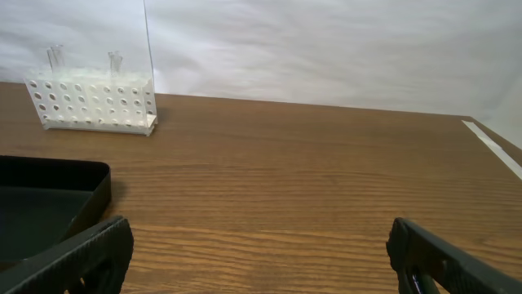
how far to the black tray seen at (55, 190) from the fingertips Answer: 0.35 m
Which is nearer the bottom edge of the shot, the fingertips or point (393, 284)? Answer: point (393, 284)
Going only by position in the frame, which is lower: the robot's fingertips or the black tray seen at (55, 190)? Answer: the robot's fingertips
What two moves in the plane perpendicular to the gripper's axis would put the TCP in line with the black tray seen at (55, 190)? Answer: 0.26 m left / 0.13 m down
